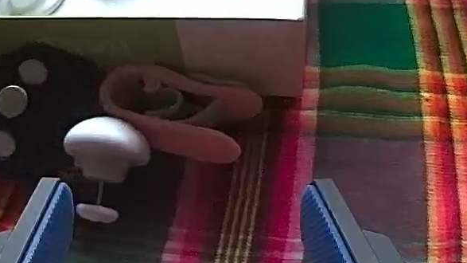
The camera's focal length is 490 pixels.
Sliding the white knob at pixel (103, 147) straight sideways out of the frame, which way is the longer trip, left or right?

Right

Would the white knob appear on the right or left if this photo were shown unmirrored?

Left

